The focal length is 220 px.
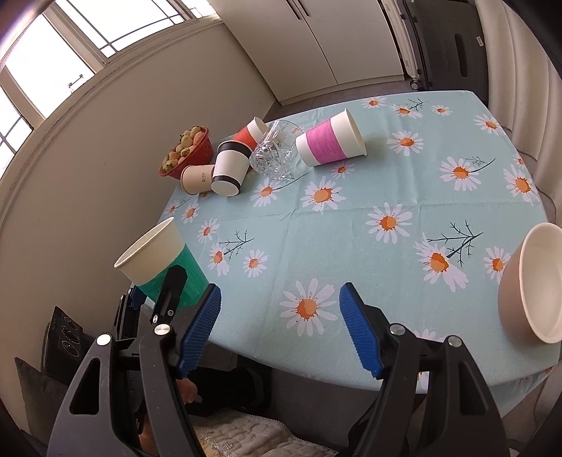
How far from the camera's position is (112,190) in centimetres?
60.2

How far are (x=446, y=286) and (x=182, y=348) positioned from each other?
218 millimetres

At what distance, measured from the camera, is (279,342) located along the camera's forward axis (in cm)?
21.7

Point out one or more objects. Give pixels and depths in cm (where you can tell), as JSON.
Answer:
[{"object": "beige cup", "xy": [532, 284]}, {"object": "tan paper cup", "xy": [196, 178], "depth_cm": 41.8}, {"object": "black-and-white cup", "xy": [229, 171], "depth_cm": 36.6}, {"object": "cut-glass tumbler", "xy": [274, 151]}, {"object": "red-and-white cup", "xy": [249, 132], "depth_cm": 38.7}, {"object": "pink-banded cup", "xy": [329, 142], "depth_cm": 27.1}]

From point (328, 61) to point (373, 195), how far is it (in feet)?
4.690

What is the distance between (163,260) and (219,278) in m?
0.159

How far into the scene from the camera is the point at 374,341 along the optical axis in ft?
0.225

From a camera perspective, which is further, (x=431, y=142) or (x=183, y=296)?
(x=431, y=142)

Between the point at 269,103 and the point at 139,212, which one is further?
the point at 269,103

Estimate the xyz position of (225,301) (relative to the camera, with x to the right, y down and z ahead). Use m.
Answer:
(-0.073, 0.094, 0.282)

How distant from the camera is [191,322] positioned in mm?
81

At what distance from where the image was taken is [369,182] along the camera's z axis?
265 mm

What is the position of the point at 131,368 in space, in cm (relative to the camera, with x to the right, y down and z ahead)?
(-6.1, 5.6, 6.1)

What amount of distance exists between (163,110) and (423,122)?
0.980m

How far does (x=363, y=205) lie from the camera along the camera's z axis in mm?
254

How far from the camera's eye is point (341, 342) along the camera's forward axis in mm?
186

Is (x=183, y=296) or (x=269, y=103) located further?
(x=269, y=103)

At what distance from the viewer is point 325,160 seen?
30.1 cm
